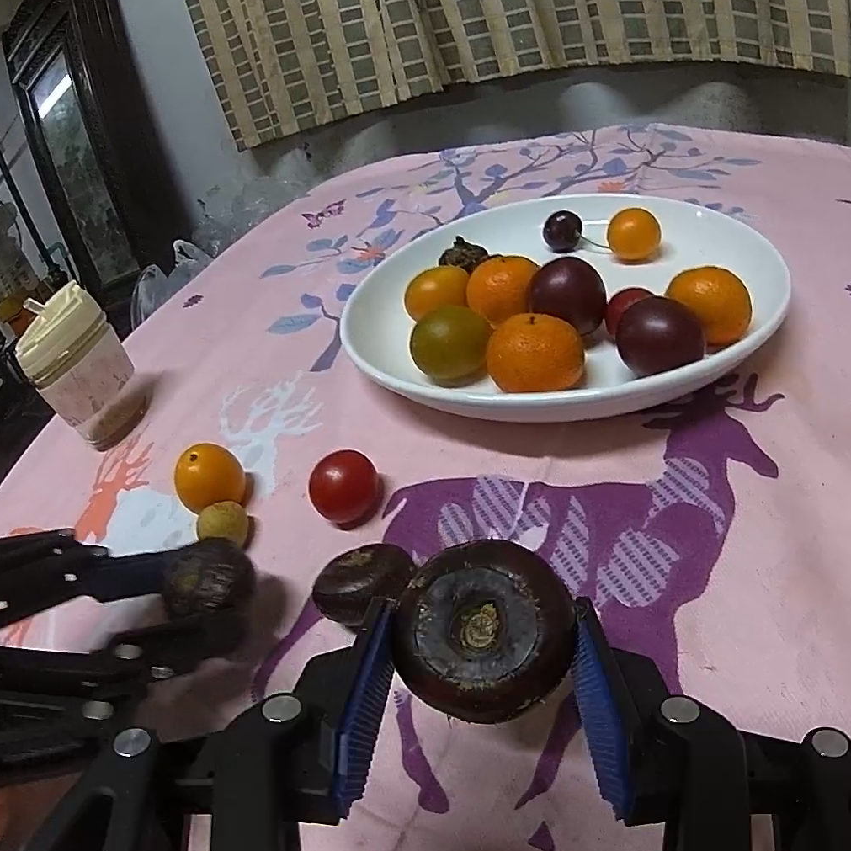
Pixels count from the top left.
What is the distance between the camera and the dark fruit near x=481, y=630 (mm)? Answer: 110 mm
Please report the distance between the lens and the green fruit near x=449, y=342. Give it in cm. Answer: 23.7 cm
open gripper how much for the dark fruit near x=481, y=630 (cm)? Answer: 4.2 cm
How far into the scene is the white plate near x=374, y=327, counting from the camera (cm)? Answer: 29.3 cm
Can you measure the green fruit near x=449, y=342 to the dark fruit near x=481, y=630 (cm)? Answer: 16.1 cm
